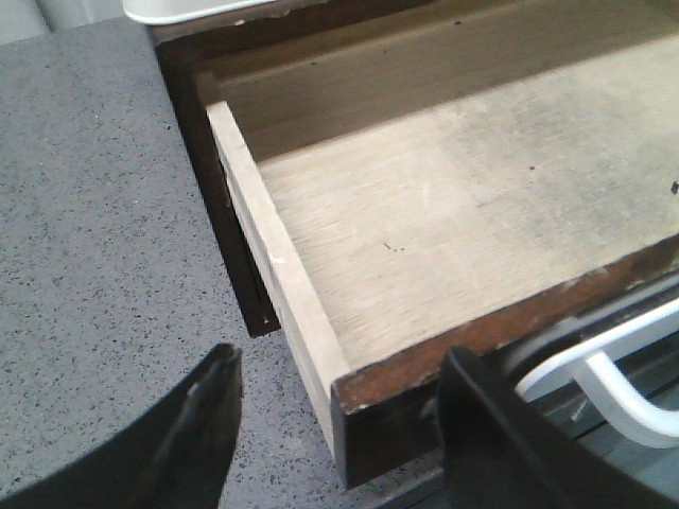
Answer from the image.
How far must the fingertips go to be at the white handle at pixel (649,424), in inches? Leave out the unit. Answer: 3.7
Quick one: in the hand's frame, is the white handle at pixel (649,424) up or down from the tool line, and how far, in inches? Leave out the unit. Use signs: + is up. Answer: -1.2
